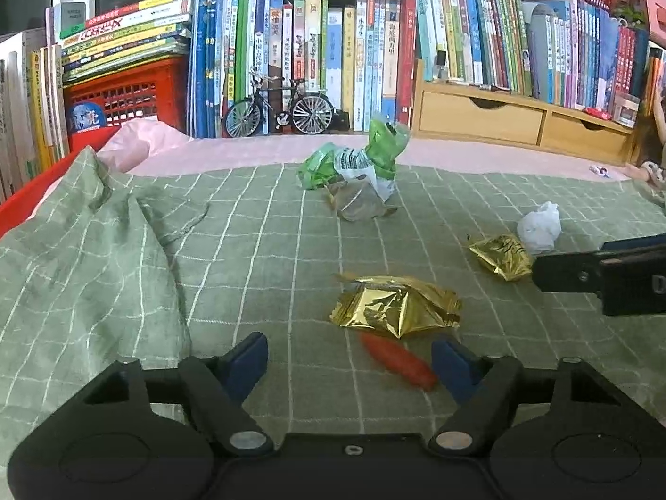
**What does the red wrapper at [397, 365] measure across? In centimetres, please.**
1.4 cm

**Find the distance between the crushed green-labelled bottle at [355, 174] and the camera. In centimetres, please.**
29.9 cm

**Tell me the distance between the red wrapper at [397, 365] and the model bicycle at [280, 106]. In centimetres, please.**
46.9 cm

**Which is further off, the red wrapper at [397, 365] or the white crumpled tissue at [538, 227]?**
the white crumpled tissue

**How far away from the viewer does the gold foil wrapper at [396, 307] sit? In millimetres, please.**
183 mm

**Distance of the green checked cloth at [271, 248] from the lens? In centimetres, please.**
24.7 cm

